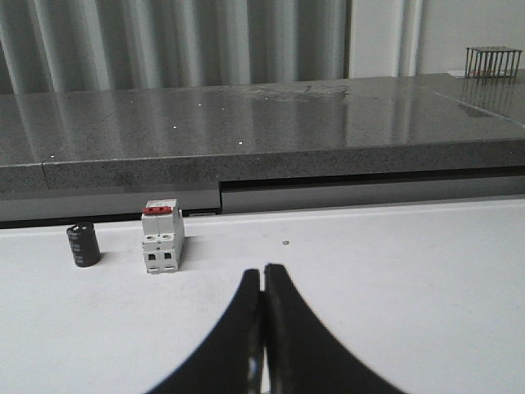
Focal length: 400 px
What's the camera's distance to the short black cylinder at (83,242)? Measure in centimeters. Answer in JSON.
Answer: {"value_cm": 47.2}
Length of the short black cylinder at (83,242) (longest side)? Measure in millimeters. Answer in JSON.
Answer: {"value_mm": 52}
